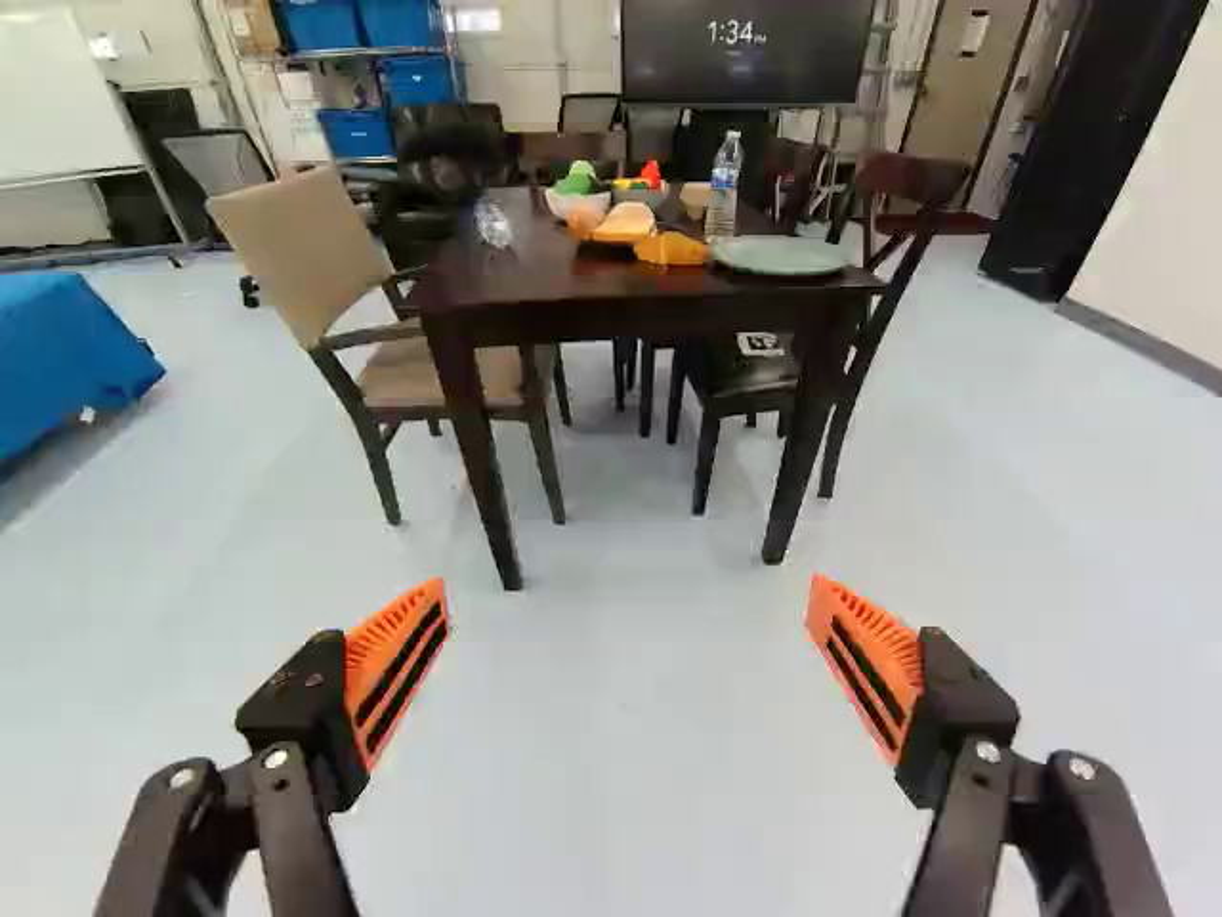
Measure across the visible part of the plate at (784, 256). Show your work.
Real size ~ 24.0 cm
Opposite edges: (713, 256), (846, 256)
Apparent size = 846 - 713 = 133 px
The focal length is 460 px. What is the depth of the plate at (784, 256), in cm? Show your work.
Depth = focal length * real size / apparent size = 460 * 24.0 / 133 = 83.0 cm
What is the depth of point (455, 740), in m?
0.885
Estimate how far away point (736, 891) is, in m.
0.722
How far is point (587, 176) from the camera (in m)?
1.004
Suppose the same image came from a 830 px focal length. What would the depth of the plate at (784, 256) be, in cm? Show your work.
Depth = focal length * real size / apparent size = 830 * 24.0 / 133 = 149.8 cm
